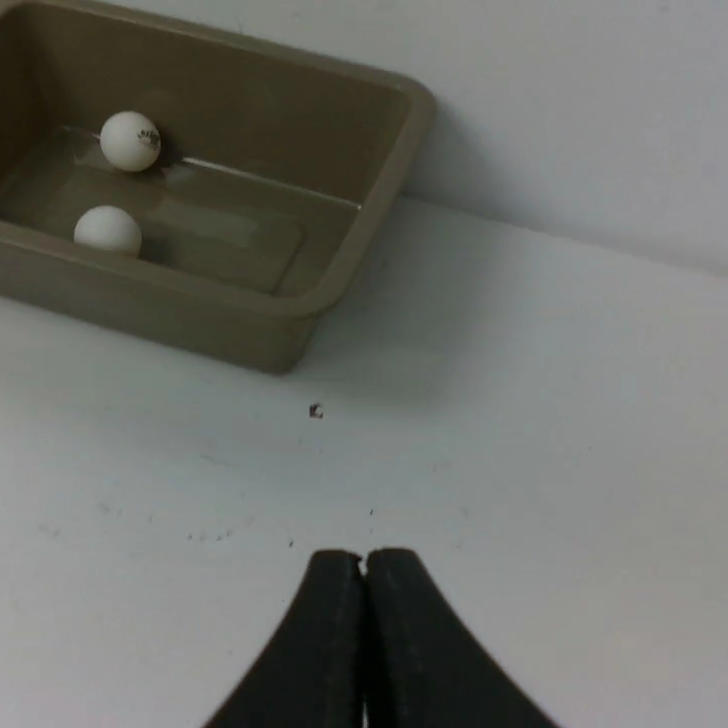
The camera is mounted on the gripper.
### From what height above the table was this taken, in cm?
The camera is at 41.5 centimetres.

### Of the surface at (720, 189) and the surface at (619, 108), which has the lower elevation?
It's the surface at (720, 189).

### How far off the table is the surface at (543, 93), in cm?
Its height is 9.7 centimetres.

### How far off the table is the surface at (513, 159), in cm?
It's 4.5 centimetres up.

